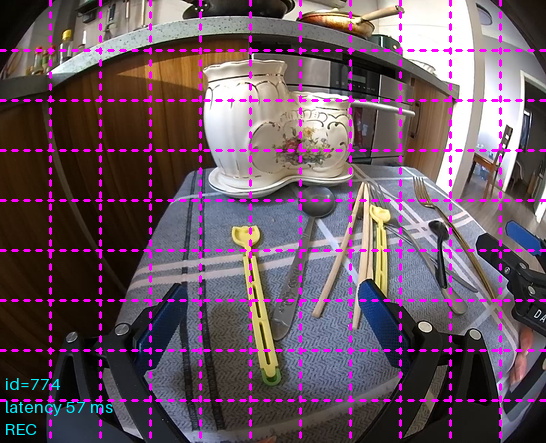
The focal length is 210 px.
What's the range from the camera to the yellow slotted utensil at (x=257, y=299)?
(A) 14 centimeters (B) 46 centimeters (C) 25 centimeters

(A) 14 centimeters

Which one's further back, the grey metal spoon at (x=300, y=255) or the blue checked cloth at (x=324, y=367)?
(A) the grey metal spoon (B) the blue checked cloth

(A) the grey metal spoon

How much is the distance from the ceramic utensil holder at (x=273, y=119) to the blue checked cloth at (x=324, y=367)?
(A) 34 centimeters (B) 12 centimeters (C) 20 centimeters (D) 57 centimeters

(C) 20 centimeters

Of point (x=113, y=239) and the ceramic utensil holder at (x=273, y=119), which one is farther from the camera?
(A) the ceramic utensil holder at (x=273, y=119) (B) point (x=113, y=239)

(B) point (x=113, y=239)

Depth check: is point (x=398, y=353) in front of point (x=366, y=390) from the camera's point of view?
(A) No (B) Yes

(B) Yes

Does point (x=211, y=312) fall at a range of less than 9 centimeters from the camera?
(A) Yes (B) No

(B) No

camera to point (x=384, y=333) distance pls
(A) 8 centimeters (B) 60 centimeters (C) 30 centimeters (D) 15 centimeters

(A) 8 centimeters

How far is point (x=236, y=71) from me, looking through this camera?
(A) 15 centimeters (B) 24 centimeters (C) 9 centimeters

(A) 15 centimeters

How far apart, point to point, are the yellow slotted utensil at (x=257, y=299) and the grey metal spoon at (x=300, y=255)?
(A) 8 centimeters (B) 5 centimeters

(B) 5 centimeters

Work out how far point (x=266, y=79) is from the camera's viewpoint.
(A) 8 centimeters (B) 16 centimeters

(B) 16 centimeters

